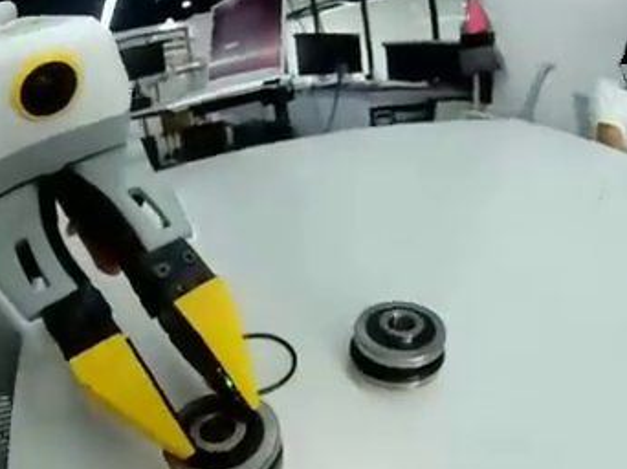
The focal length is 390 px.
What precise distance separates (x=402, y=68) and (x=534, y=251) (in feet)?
11.031

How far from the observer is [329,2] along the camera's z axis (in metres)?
3.981

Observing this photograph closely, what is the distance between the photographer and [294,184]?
434 mm

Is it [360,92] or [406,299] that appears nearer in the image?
[406,299]

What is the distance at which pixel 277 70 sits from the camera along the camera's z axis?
2.288 feet

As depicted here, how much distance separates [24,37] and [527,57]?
239.8 centimetres

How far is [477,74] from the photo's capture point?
84.71 inches

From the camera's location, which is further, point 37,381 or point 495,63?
point 495,63

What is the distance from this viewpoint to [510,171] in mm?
474

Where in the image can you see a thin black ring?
[275,365]

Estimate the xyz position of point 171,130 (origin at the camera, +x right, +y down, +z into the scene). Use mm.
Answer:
(-1472, -1157, 3868)

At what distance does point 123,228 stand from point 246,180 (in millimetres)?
337

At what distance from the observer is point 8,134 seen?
0.306 feet

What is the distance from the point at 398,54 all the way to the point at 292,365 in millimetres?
3566

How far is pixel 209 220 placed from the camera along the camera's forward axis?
0.347 m

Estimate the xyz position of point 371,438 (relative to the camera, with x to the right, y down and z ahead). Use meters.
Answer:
(0.024, 0.075, 0.130)

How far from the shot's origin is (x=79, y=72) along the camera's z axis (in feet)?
0.332

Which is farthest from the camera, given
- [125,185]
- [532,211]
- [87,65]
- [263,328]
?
[532,211]
